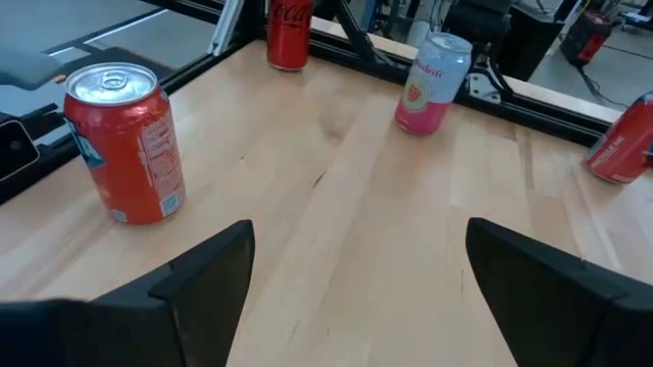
the dark red cola can @ column 288, row 33 depth value: 48 cm.
vertical end effector jog to the pink-and-white can @ column 429, row 84 in wrist frame: 3 cm up.
Camera frame vertical offset sign from the gripper's centerline for the dark red cola can @ column 288, row 33: Up.
the pink-and-white can @ column 429, row 84 distance along gripper axis: 32 cm.
lateral gap from the gripper to the pink-and-white can @ column 429, row 84: 12 cm to the right.
required lateral move for the dark red cola can @ column 288, row 33: Left.
